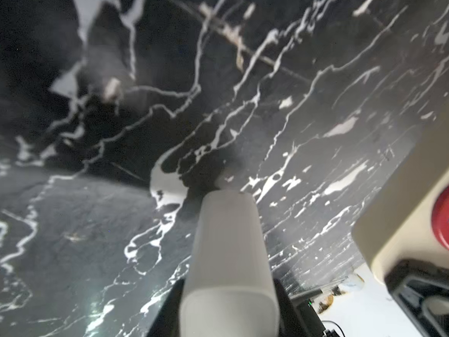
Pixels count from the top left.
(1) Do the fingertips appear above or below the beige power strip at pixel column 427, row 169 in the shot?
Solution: The fingertips appear below the beige power strip at pixel column 427, row 169 in the shot.
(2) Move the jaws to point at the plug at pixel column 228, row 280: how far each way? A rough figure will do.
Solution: 0 inches to the left and 1 inch up, roughly.
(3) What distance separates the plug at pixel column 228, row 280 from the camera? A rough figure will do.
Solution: Looks like 3 inches.
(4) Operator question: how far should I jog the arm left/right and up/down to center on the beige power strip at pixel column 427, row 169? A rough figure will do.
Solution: That's 3 inches to the right and 1 inch up.
